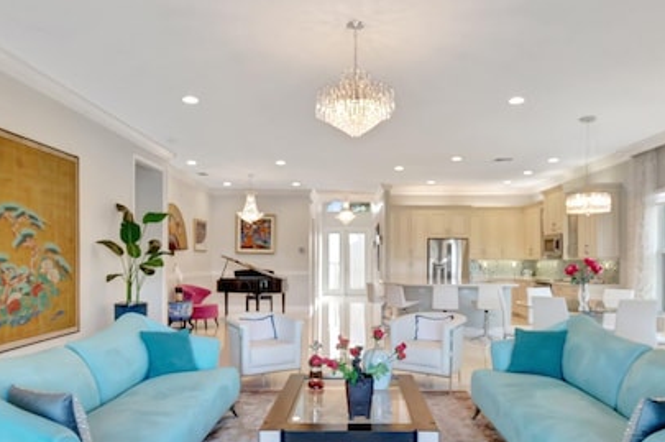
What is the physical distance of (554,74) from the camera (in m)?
4.38

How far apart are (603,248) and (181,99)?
6371mm

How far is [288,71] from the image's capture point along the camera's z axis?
444cm

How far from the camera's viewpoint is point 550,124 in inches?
232

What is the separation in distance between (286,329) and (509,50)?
3288 millimetres

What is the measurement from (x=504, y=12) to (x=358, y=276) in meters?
12.8

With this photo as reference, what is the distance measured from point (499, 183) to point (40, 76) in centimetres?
817

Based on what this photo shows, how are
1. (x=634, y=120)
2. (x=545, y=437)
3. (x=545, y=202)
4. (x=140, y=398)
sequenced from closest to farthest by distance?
(x=545, y=437)
(x=140, y=398)
(x=634, y=120)
(x=545, y=202)

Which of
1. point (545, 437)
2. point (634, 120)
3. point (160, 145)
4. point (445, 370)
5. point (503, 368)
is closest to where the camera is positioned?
point (545, 437)

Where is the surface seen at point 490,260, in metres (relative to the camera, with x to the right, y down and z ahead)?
(3.52, 0.90, 10.86)

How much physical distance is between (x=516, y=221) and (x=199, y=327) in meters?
6.96

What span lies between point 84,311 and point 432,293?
17.2 ft

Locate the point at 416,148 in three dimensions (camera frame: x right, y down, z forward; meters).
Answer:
(1.22, -1.01, 7.21)

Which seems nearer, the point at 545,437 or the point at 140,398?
the point at 545,437

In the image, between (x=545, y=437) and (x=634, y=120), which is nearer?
(x=545, y=437)

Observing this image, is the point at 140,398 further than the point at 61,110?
No

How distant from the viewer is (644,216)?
685cm

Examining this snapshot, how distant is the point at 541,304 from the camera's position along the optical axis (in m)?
5.56

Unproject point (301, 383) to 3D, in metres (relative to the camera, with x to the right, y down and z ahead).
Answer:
(-0.23, 1.21, 3.58)

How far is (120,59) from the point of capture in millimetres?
4240

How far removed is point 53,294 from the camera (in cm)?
478

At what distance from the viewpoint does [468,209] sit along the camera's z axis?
35.1ft

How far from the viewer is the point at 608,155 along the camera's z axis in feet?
24.4
